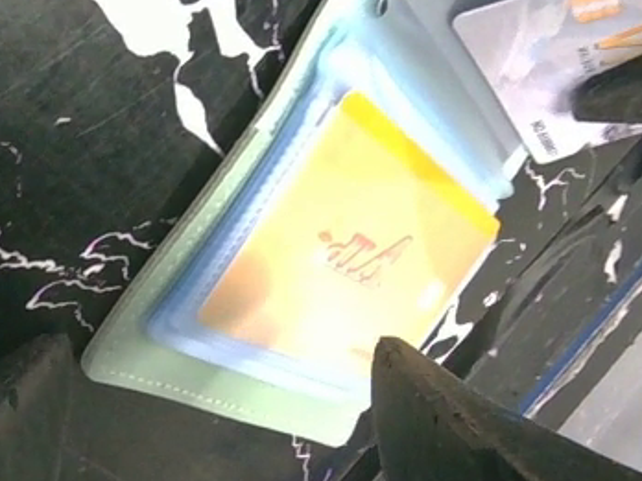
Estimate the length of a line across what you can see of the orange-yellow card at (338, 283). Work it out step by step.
True size ≈ 5.5 cm
Edges: (290, 356), (426, 155)
Apparent size = √((426 − 290)² + (356 − 155)²) = 243 px
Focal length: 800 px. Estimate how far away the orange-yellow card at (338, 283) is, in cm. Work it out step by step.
Distance = focal length × true size ÷ apparent size = 800 × 5.5 ÷ 243 = 18.1 cm
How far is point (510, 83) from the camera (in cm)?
18.8
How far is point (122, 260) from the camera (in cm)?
15.0
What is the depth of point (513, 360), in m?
0.312
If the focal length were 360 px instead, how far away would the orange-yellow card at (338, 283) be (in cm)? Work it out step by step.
Distance = focal length × true size ÷ apparent size = 360 × 5.5 ÷ 243 = 8.1 cm
